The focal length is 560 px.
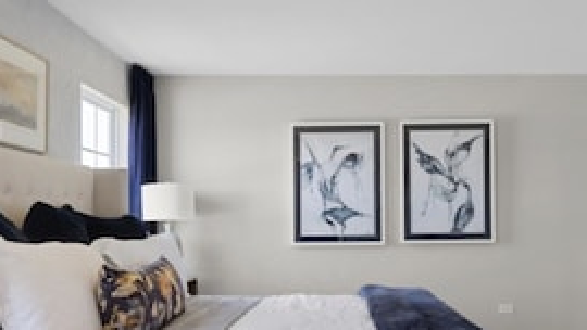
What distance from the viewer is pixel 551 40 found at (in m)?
3.81

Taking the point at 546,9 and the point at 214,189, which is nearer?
the point at 546,9

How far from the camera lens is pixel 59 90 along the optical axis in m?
3.43

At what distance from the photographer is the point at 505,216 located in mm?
4550

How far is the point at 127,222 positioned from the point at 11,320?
1.40m

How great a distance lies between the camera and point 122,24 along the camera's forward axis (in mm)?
3624

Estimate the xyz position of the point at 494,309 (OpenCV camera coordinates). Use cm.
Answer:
(168, 121, 447)

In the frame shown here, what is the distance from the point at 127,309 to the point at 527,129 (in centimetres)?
379

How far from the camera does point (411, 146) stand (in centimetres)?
461

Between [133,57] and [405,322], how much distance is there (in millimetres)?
3104

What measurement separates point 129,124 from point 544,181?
133 inches

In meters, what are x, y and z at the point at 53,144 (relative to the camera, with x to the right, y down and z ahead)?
(-1.35, -0.10, 3.30)

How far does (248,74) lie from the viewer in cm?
475

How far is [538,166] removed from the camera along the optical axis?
15.0 ft

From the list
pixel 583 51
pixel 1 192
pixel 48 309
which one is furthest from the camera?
pixel 583 51

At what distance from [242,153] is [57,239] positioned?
7.70 ft

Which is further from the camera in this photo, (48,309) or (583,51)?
(583,51)

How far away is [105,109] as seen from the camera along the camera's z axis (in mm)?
4286

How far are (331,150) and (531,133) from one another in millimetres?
1671

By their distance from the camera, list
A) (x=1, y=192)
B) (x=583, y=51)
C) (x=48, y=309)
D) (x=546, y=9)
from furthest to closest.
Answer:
(x=583, y=51) → (x=546, y=9) → (x=1, y=192) → (x=48, y=309)

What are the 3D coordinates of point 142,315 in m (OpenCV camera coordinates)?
(-0.51, 0.53, 1.92)

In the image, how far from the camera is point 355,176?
4612 mm

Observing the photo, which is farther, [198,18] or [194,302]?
[198,18]
